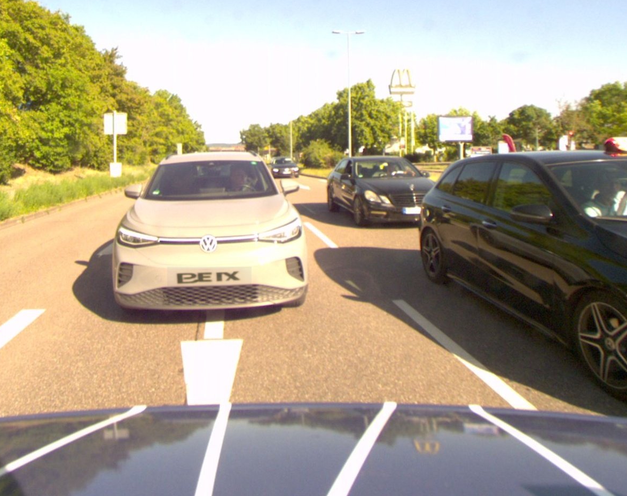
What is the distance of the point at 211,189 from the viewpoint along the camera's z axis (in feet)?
17.7

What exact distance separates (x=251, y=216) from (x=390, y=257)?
12.0 feet

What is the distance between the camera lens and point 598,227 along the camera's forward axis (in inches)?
196

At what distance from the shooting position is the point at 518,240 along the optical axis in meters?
3.98

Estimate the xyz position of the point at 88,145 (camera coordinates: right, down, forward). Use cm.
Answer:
(-1677, -735, 3306)

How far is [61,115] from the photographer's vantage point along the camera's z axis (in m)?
25.5

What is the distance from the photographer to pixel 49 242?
9.64m

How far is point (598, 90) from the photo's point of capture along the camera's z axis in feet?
231

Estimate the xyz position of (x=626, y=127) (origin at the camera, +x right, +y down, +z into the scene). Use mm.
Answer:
(19838, -8162, 34971)

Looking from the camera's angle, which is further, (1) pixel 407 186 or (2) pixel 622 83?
(2) pixel 622 83

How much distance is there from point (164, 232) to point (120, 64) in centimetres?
4171

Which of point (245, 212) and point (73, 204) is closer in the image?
point (245, 212)

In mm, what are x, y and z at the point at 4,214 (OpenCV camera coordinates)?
(-7308, -698, 10397)

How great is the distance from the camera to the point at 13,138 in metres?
18.5

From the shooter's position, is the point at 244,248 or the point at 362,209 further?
the point at 362,209

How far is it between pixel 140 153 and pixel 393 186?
50.7 m

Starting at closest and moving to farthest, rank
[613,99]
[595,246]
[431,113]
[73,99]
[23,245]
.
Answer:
[595,246] < [23,245] < [73,99] < [613,99] < [431,113]

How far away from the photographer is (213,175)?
5625 millimetres

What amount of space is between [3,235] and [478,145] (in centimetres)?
6400

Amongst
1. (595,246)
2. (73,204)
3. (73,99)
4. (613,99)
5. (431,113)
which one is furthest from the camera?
(431,113)

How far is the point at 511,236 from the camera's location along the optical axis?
404 centimetres

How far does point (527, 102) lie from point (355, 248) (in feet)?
225

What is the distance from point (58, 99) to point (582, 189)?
2871cm
